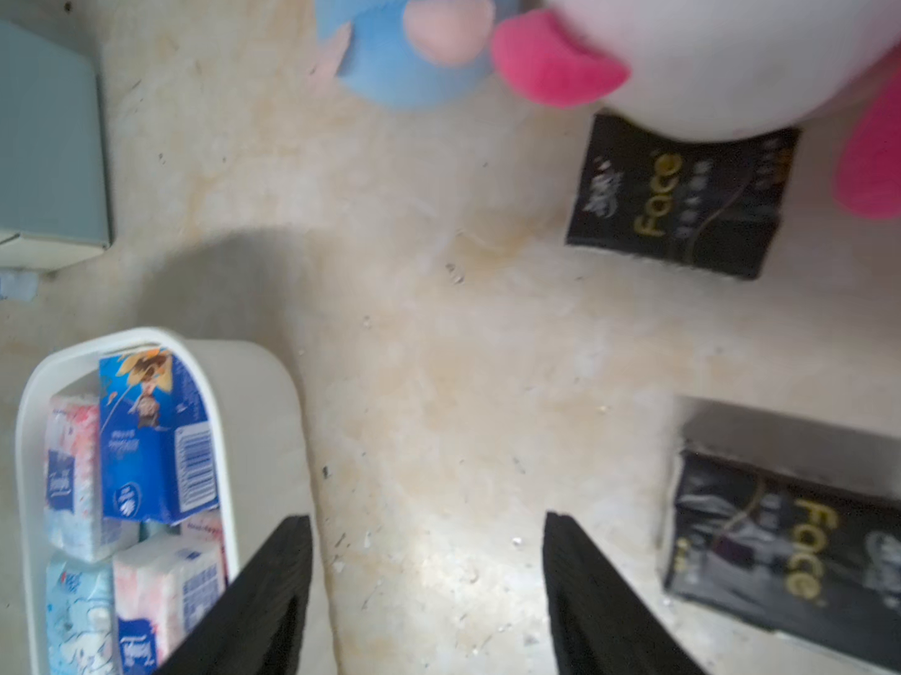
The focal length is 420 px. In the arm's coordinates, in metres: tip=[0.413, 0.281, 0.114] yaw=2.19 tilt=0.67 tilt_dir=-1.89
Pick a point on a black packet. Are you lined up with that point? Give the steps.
Black packet: at (683, 204)
Spot straight below the gripper: (505, 440)
Error right in the picture ≈ 0.065 m
Error up in the picture ≈ 0.085 m
Picture right, in the arm's axes = (cos(yaw), sin(yaw)) = (cos(2.19), sin(2.19)) = (-0.580, 0.814)
Picture up, in the arm's axes = (-sin(yaw), cos(yaw)) = (-0.814, -0.580)
Move = error right * picture right + error up * picture up = 0.065 * (-0.580, 0.814) + 0.085 * (-0.814, -0.580) = (-0.107, 0.004) m
Goal = tip + move = (0.413, 0.281) + (-0.107, 0.004) = (0.306, 0.285) m
Distance to move = sqrt((-0.107)^2 + 0.004^2) = 0.107 m
Lined up (within 0.02 m)? 0.107 >= 0.02, so no
